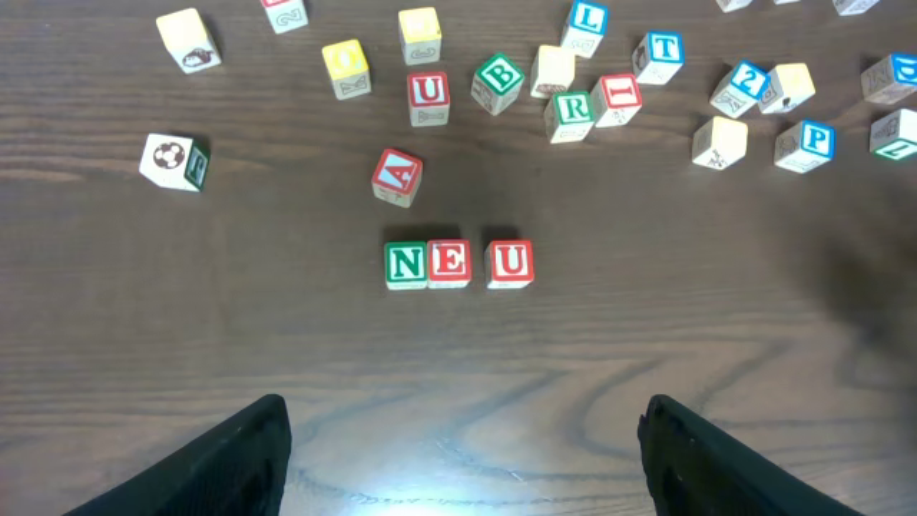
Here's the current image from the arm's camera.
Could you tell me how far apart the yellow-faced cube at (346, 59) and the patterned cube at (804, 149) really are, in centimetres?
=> 38.1
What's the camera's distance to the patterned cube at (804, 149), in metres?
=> 0.384
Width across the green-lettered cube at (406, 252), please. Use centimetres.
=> 2.8
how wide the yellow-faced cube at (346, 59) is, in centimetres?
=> 3.0
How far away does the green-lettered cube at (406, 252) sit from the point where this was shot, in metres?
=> 0.329
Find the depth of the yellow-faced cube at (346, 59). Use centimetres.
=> 35.7
